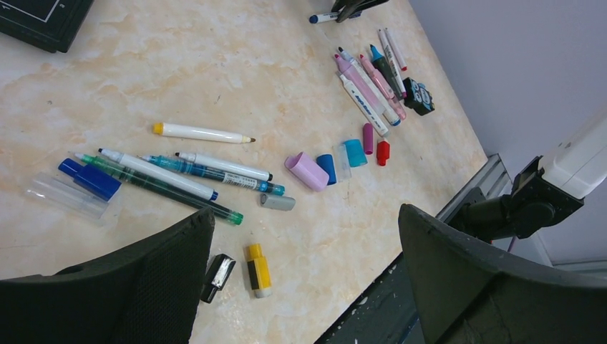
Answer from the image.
**Question:** Is the gripper going to be short of the yellow cap located at (159, 127) even after moving 14 centimeters in the direction it points?
**Answer:** Nope.

**Question:** To center the gripper on the yellow cap located at (159, 127), go left or right?
**Answer:** Left.

**Question:** Robot, how far are your fingertips from the white marker located at (142, 166)? Round it.
**Answer:** 13 centimeters.

**Question:** Tell me the distance from the viewpoint to the lilac cap located at (300, 164). Round it.
**Answer:** 30 centimeters.

